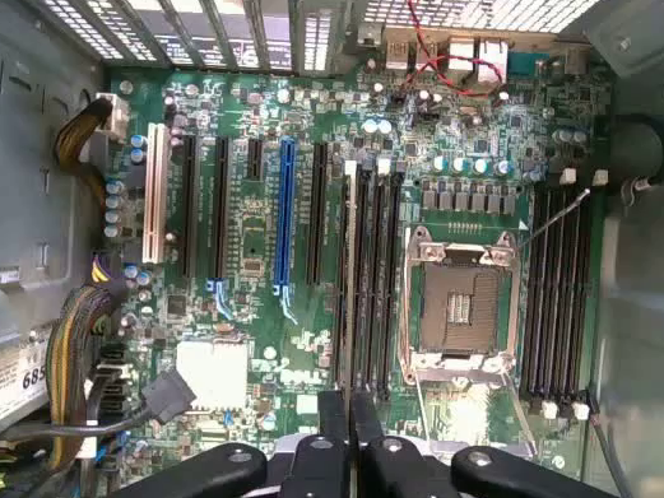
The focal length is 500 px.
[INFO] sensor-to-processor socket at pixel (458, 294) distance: 13 inches.
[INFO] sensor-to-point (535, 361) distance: 13 inches.
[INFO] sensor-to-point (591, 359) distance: 13 inches.
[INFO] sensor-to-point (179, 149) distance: 12 inches.
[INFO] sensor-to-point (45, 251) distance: 10 inches.
